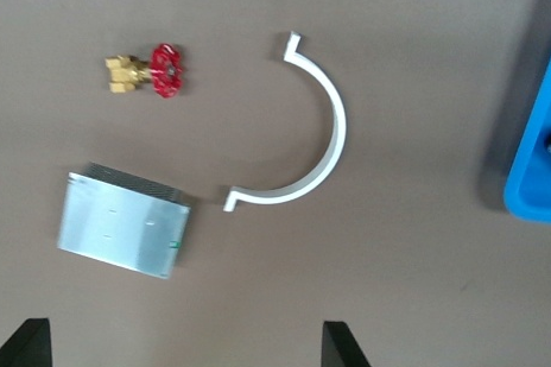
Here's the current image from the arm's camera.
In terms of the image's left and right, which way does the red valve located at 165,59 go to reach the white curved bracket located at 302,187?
right
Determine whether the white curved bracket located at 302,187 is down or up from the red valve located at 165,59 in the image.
down
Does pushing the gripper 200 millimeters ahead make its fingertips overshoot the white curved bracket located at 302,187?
no
